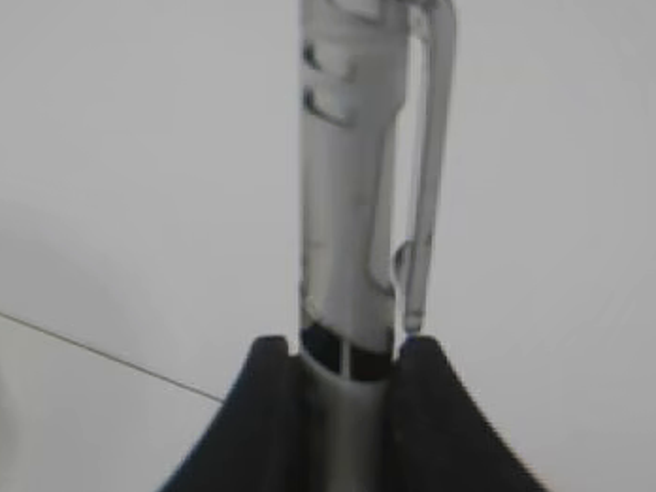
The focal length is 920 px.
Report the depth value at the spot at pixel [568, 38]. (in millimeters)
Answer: Close to 628 mm.
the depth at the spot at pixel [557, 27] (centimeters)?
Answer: Somewhere near 64.1 cm.
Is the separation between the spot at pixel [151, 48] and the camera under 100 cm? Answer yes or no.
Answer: Yes
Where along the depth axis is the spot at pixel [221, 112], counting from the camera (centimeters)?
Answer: Estimated at 54.5 cm.
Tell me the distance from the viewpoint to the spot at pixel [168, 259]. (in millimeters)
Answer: It's 438 mm away.
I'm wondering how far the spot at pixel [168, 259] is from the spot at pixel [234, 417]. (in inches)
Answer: I get 13.7 in.
